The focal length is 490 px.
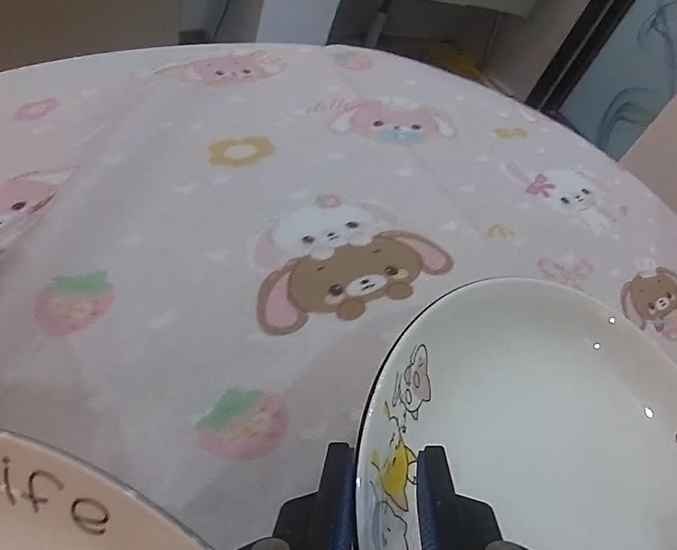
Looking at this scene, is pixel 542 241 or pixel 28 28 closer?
pixel 542 241

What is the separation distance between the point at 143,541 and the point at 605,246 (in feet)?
0.983

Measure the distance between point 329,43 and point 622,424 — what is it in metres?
1.863

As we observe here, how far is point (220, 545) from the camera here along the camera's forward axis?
131 mm

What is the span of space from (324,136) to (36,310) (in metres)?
0.174

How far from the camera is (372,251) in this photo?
222 millimetres

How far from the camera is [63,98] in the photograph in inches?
9.37

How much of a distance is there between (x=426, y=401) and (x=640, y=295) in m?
0.196

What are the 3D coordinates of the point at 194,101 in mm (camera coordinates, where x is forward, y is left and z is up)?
(257, 83, 100)

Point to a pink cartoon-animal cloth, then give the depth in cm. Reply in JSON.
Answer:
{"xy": [228, 187], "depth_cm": 22.4}

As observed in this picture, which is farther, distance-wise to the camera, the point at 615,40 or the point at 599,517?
the point at 615,40

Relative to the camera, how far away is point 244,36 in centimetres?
129.8

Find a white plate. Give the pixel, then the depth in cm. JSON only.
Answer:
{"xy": [544, 432], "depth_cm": 17.3}

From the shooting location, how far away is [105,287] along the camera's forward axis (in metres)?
0.176

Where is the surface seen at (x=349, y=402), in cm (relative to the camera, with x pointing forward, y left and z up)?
(17.3, -0.4, -4.6)

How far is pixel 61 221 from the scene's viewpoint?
0.189 meters

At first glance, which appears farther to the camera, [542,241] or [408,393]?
[542,241]

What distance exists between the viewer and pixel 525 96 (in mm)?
1935

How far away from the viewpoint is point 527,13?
1.600m
